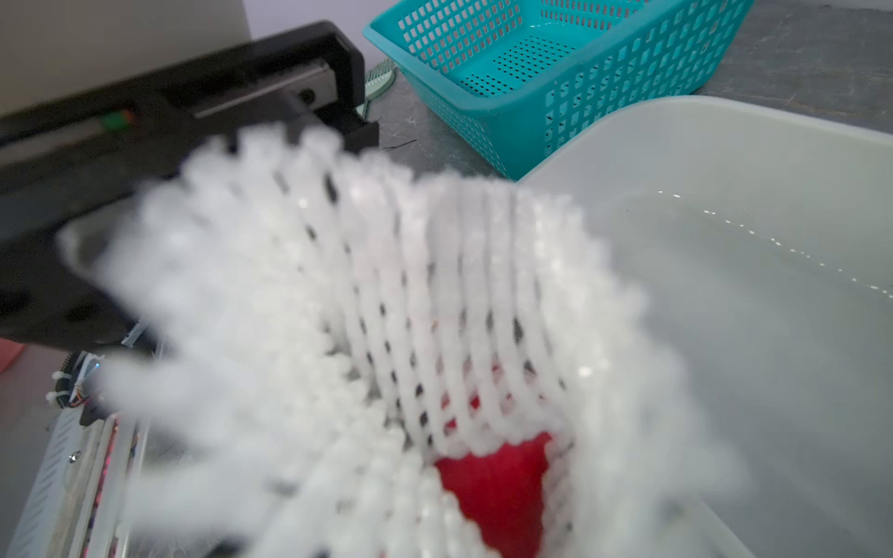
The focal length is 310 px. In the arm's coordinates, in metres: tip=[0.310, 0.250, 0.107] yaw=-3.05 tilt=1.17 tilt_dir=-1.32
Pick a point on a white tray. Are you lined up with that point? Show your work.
White tray: pixel (772, 338)
Where the gripper would land if lowered straight down: (513, 489)
Gap right in the picture ≈ 0.138 m
Gap up in the picture ≈ 0.055 m
Picture right, in the arm's axes = (cos(yaw), sin(yaw)) = (cos(-3.05), sin(-3.05)) = (-0.996, -0.091)
Picture up, in the arm's axes = (-sin(yaw), cos(yaw)) = (0.091, -0.996)
Move = gap right * picture right + gap up * picture up = 0.138 * (-0.996, -0.091) + 0.055 * (0.091, -0.996) = (-0.132, -0.067) m
Goal = tip + move = (0.310, 0.250) + (-0.132, -0.067) = (0.178, 0.183) m
Distance to move = sqrt((-0.132)^2 + (-0.067)^2) = 0.148 m
Lined up (within 0.02 m)? 0.148 >= 0.02, so no
